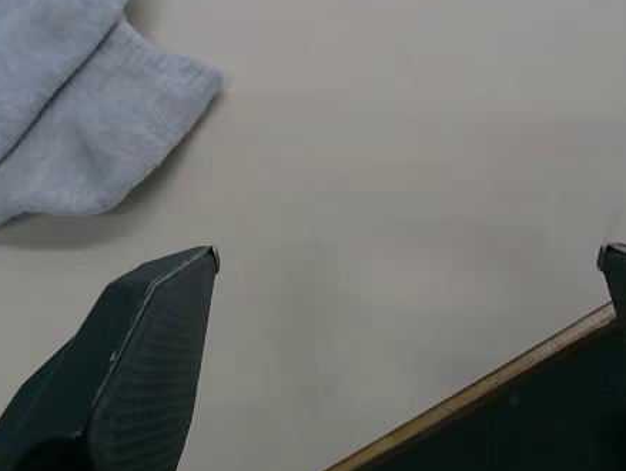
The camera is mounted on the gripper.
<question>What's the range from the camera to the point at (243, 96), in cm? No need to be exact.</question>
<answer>About 18 centimeters.</answer>
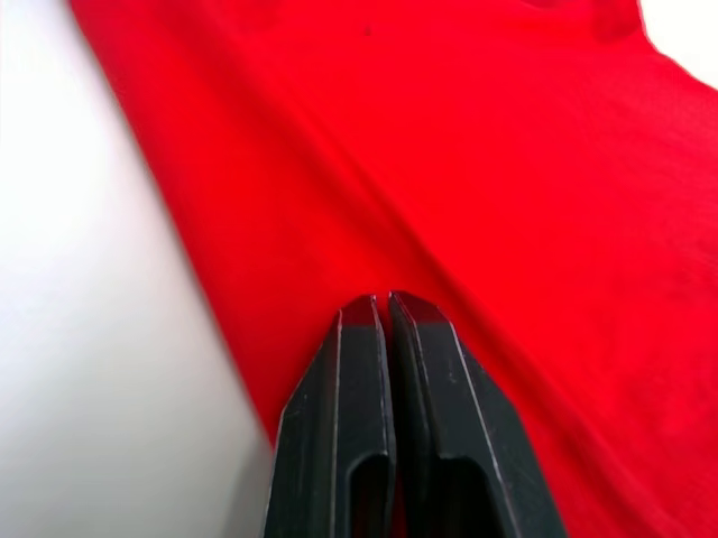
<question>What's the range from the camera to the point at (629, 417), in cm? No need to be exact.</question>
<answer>About 9 centimeters.</answer>
